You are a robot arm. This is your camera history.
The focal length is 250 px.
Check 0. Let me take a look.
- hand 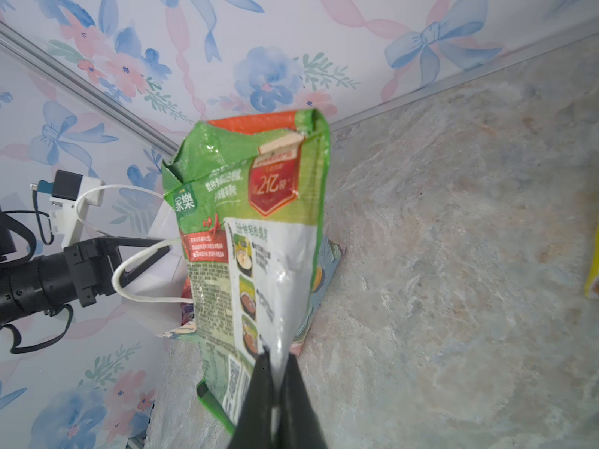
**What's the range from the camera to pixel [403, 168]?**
Pixel [403, 168] appears at a camera distance of 0.456m.

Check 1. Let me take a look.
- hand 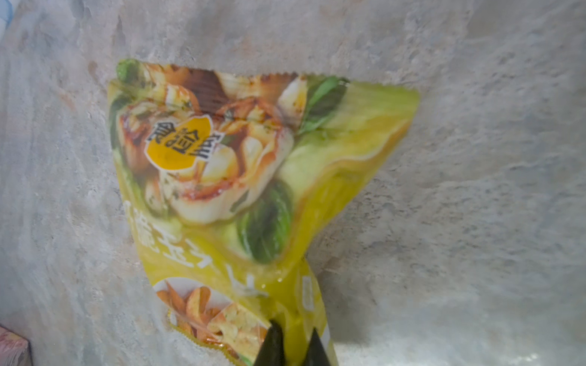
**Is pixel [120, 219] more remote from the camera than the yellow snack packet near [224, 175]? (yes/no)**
Yes.

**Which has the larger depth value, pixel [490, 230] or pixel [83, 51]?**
As for pixel [490, 230] and pixel [83, 51], the farther away is pixel [83, 51].

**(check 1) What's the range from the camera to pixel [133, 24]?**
Pixel [133, 24] has a depth from the camera of 0.171m.

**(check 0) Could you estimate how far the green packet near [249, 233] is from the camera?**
From where the picture was taken, the green packet near [249, 233] is about 0.100m away.

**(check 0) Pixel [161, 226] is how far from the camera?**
In camera coordinates, pixel [161, 226] has a depth of 0.337m.

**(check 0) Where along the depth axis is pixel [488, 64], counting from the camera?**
The distance from the camera to pixel [488, 64] comes out to 0.447m.

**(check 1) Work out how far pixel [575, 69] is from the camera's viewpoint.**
Seen from the camera, pixel [575, 69] lies at a depth of 0.084m.

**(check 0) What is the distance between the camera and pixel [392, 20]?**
Seen from the camera, pixel [392, 20] lies at a depth of 0.418m.

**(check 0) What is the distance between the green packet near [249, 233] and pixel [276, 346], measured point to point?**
Measured point to point, the green packet near [249, 233] and pixel [276, 346] are 0.041m apart.

